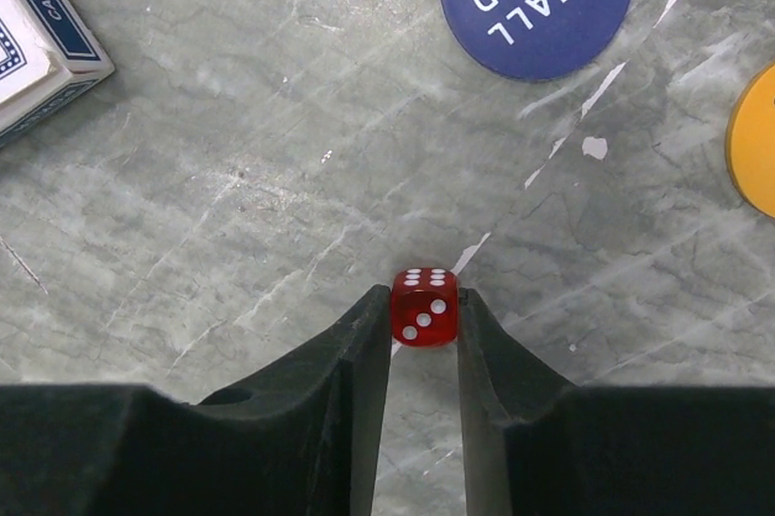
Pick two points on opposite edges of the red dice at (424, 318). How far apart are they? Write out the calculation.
Actual span ≈ 2.1 cm
Opposite edges: (424, 268), (424, 346)
Apparent span = 346 - 268 = 78 px
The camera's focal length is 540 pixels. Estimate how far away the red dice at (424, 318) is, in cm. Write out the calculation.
Depth = focal length * actual span / apparent span = 540 * 2.1 / 78 = 14.5 cm
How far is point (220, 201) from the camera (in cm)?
15.1
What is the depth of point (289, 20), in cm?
13.8
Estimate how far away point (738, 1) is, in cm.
13.5
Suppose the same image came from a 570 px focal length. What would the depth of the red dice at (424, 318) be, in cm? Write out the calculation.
Depth = focal length * actual span / apparent span = 570 * 2.1 / 78 = 15.3 cm
